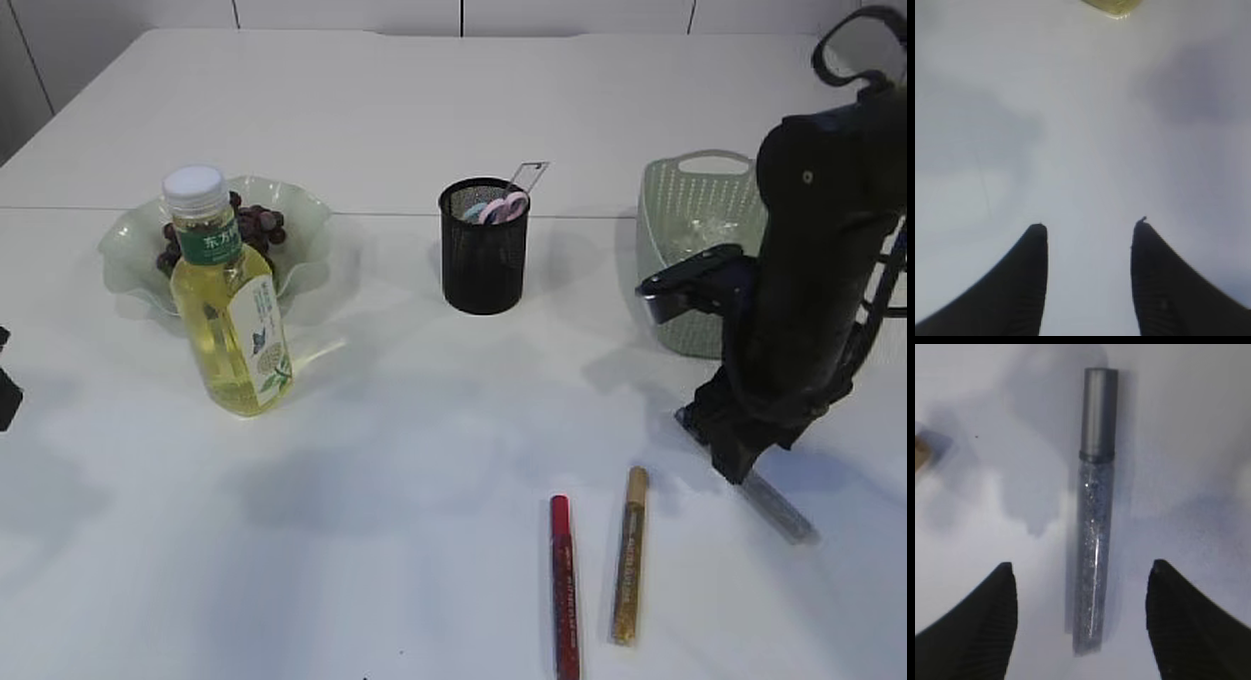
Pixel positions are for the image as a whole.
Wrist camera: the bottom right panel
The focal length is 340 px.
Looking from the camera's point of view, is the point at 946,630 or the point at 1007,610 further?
the point at 1007,610

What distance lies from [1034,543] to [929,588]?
0.052 m

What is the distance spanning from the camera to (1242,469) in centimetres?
14.2

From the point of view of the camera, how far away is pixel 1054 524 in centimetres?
14.8

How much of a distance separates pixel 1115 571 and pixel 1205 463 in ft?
0.201

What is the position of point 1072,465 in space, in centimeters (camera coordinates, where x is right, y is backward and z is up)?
(-0.4, -13.8, 1.9)

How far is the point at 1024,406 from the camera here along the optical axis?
12.8cm

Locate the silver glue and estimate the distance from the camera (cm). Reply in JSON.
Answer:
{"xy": [1093, 547], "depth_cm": 14.2}

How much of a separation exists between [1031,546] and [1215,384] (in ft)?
0.323

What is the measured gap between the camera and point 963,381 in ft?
0.406

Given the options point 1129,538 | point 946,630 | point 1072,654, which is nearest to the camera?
point 946,630

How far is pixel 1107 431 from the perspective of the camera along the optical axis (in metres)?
0.124

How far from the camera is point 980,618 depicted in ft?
0.273

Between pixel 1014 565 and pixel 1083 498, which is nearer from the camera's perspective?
pixel 1083 498

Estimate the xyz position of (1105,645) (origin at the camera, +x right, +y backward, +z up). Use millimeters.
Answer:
(11, -175, -66)

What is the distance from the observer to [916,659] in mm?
67

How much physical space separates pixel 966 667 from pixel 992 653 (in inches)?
0.82

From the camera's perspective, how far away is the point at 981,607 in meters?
0.088
